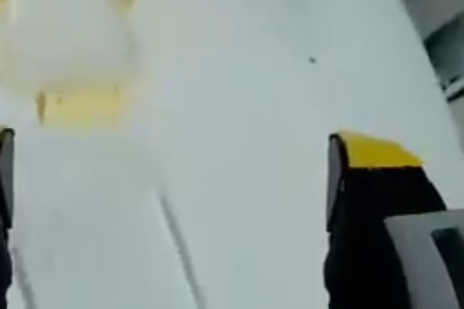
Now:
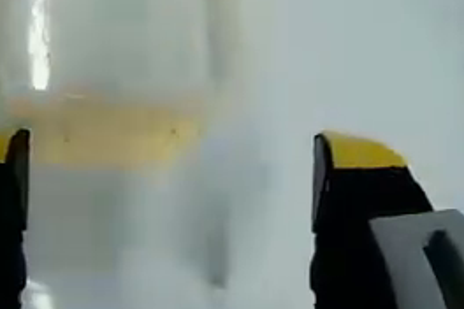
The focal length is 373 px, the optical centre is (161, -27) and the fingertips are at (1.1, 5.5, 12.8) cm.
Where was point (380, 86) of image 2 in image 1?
[242, 71]
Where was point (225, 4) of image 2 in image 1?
[129, 20]
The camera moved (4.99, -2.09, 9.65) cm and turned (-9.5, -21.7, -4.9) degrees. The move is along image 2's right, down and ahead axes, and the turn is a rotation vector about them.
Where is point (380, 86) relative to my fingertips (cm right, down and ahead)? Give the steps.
In image 1: (242, 71)
Lens distortion: too large to triangulate
Estimated depth ≈ 18.6 cm
Right of the camera ≈ 13.0 cm
Down from the camera ≈ 6.7 cm
Offset = (right, down, depth) - fingertips = (13.0, 6.7, 18.6) - (1.1, 5.5, 12.8) = (11.9, 1.2, 5.8) cm
Between the fingers? no
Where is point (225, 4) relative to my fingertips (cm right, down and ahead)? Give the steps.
In image 1: (129, 20)
Lens distortion: small
With the camera's turn undone = (129, 20) rotated by (9.5, 21.7, 4.9) degrees = (272, -39)
Shift in x = 272 - 225 = 47 px
Pixels from centre = 272 - 161 = 111 px
Depth = (focal length · move right - pixels from centre · move ahead) / shift = (373 · 4.99 - 111 · 9.65) / 47 = (1861.27 - 1071.15) / 47 = 790.12 / 47 = 16.8 cm
Right of the camera = (x - centre x) · depth / focal length = (225 - 161) · 16.8 / 373 = 2.9 cm
Down from the camera = (y - centre y) · depth / focal length = (4 - (-27)) · 16.8 / 373 = 1.4 cm
Offset = (right, down, depth) - fingertips = (2.9, 1.4, 16.8) - (1.1, 5.5, 12.8) = (1.8, -4.1, 4.0) cm
Between the fingers? no
